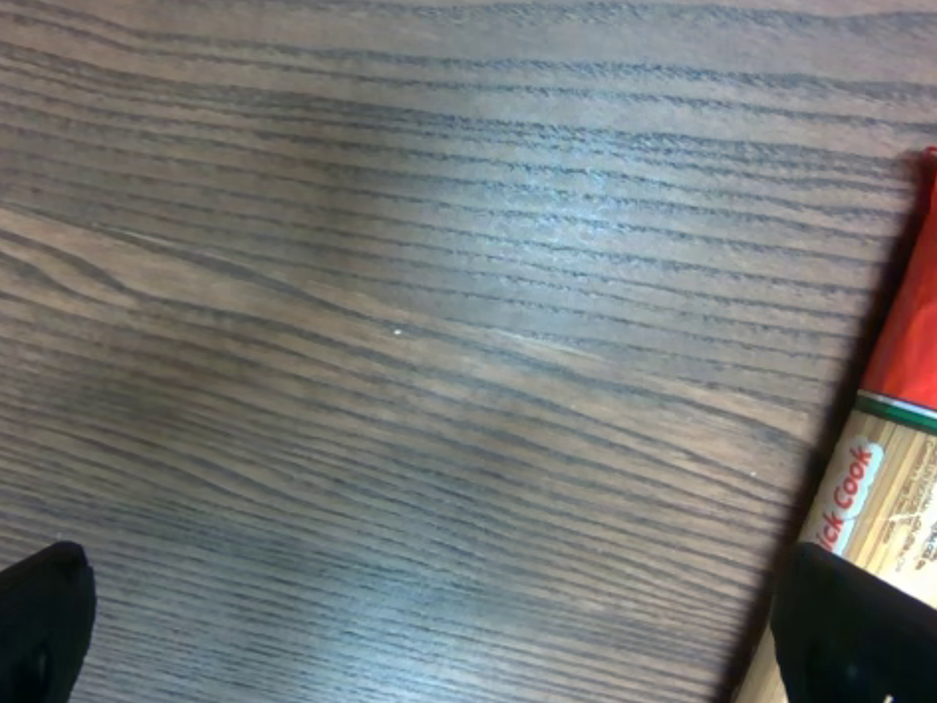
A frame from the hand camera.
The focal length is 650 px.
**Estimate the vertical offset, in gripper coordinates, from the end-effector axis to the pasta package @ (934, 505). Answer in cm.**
3.7 centimeters down.

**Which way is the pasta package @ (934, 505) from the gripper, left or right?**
Right.

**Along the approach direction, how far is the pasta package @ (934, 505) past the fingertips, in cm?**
6.1 centimeters.

